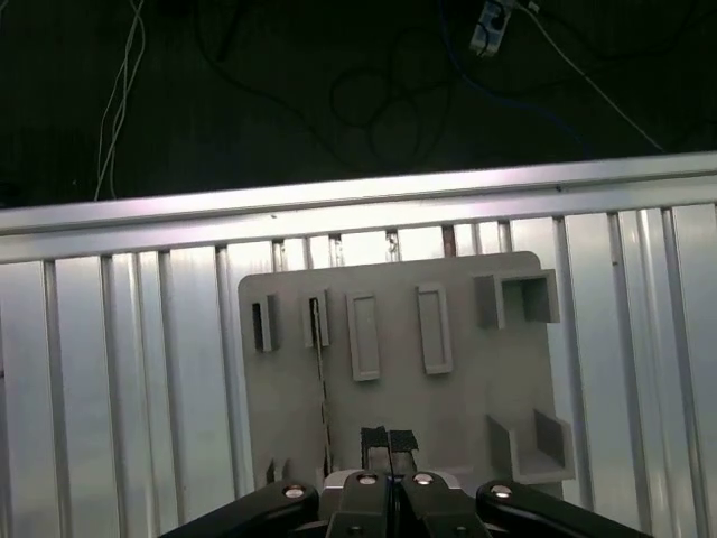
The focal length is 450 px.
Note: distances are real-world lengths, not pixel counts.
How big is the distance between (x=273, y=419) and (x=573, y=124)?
3.864 feet

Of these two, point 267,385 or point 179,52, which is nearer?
point 267,385

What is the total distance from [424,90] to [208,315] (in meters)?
1.03

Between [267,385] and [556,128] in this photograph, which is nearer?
[267,385]

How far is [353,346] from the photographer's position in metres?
0.29

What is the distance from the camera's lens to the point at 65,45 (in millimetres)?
1161

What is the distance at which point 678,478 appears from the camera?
0.31 metres

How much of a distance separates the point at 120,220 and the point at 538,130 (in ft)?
3.68

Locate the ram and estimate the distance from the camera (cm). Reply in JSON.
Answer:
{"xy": [325, 410], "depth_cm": 29.5}

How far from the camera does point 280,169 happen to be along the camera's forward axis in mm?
1144

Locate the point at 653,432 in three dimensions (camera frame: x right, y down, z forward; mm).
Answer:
(209, 110, 309)

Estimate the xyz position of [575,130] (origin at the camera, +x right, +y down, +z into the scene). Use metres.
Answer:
(0.577, -0.383, 1.162)

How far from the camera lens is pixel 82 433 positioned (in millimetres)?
302

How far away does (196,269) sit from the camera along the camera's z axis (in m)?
0.31

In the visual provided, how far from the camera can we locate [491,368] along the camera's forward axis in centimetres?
30.0

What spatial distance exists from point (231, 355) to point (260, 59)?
3.489 ft

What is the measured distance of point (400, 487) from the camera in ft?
0.40
